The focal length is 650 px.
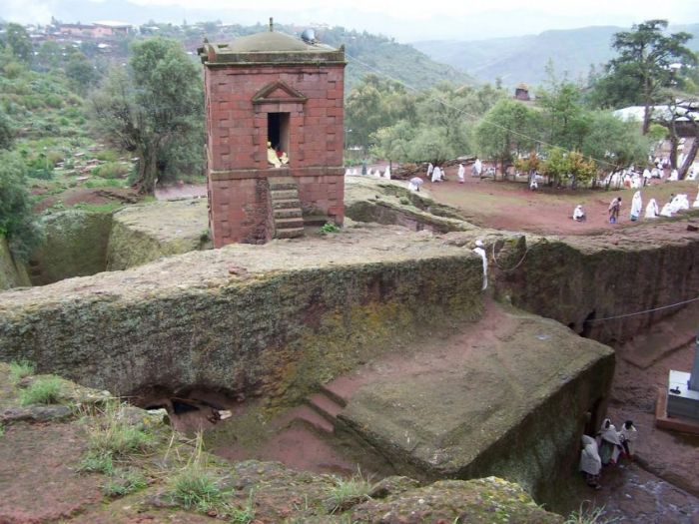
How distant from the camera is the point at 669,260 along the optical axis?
17750 millimetres

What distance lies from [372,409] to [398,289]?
8.72 ft

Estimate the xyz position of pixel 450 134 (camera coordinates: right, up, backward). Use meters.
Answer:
(5.60, 7.07, -36.03)

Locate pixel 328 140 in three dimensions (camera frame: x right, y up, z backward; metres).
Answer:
(-0.49, 2.80, -14.98)

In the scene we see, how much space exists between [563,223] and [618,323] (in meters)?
4.48

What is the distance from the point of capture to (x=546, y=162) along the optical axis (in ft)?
84.8

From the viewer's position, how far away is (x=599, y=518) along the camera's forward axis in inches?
437

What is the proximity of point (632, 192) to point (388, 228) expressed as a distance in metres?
14.6

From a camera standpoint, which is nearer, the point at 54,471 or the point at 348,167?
the point at 54,471

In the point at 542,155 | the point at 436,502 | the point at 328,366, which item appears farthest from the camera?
the point at 542,155

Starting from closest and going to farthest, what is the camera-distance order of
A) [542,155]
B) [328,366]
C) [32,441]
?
[32,441] < [328,366] < [542,155]

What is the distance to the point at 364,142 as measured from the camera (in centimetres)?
5491

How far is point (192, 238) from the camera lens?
1630cm

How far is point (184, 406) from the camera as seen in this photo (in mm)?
9922

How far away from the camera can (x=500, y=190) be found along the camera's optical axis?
2611 centimetres

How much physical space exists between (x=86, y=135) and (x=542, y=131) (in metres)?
32.3

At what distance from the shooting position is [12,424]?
5.62m

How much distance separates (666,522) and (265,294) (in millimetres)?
7717

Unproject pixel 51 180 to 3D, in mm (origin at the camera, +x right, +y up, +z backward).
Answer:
(-13522, 3715, -29562)

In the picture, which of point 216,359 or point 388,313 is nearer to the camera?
point 216,359

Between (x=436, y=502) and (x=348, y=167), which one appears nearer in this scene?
(x=436, y=502)

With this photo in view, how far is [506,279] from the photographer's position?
13.9m

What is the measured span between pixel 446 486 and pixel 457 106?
45.5 m
